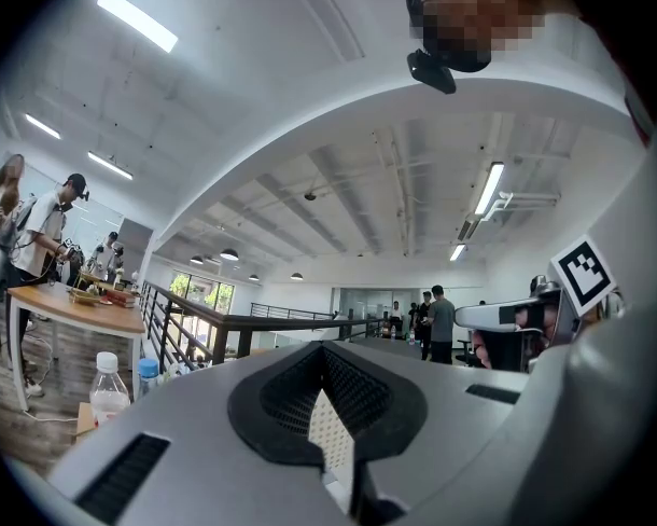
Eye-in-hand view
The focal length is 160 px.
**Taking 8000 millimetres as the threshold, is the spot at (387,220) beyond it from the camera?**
No

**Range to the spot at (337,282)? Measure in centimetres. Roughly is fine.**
Depth: 634 centimetres.

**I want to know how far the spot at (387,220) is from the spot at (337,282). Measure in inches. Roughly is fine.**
Looks like 123 inches.

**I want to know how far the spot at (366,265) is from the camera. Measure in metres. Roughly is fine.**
It's 6.14 metres away.

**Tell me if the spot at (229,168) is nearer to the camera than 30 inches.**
No

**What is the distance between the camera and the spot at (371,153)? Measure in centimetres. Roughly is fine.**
Its depth is about 235 centimetres.

